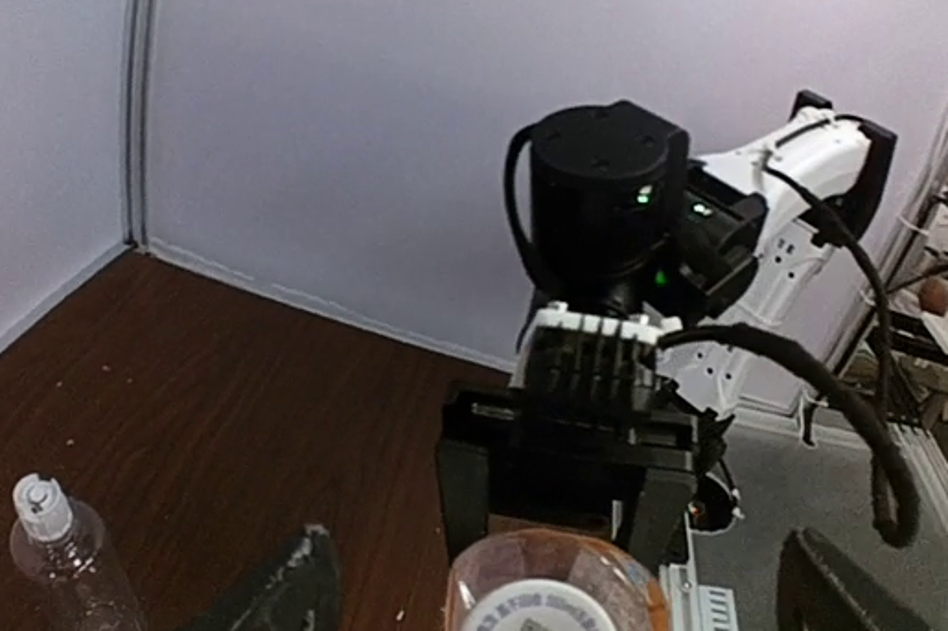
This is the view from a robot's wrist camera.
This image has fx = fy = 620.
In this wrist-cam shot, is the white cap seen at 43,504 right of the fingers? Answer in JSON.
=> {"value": false}
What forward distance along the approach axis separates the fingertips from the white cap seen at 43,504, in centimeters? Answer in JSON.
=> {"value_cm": 9.6}
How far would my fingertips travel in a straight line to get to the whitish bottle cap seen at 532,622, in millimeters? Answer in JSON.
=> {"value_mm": 13}
